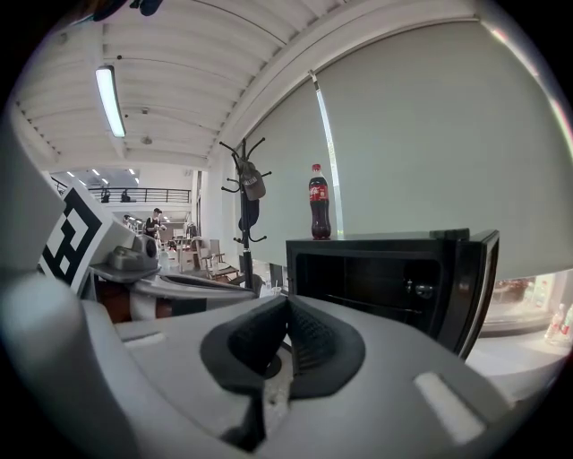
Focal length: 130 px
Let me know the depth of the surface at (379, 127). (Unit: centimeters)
61.1cm

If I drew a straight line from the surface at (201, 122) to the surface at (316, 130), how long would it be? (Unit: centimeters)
207.1cm

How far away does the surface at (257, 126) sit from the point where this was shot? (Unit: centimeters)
163.1cm

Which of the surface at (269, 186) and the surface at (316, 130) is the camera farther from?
the surface at (269, 186)

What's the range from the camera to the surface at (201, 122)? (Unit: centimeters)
169.4cm

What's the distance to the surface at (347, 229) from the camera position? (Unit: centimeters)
81.8cm

